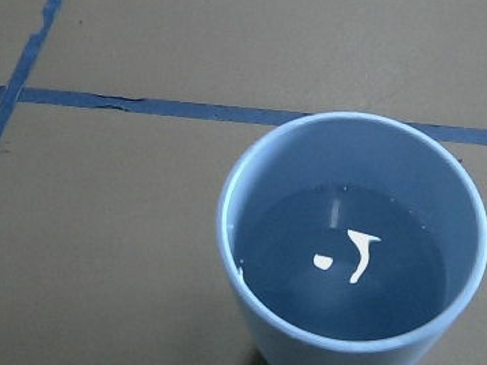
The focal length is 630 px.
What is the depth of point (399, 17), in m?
0.38
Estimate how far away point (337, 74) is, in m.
0.35
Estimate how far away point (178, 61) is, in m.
0.35
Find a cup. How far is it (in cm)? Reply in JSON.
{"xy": [352, 224], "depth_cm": 24.9}
